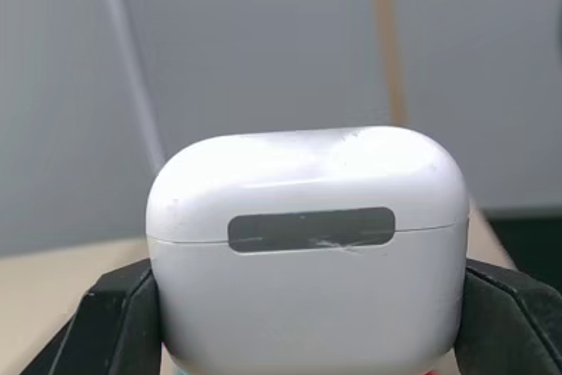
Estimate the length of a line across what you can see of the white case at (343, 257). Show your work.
Actual size ≈ 4.9 cm
Endpoints: (153, 270), (465, 250)
Apparent size = √((465 − 153)² + (270 − 250)²) = 313 px
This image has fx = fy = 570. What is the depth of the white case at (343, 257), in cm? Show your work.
Distance = focal length × actual size / apparent size = 570 × 4.9 / 313 = 8.9 cm
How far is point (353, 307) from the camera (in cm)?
8.7
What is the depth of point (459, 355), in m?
0.095
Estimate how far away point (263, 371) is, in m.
0.091
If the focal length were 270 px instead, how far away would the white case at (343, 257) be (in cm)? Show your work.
Distance = focal length × actual size / apparent size = 270 × 4.9 / 313 = 4.2 cm
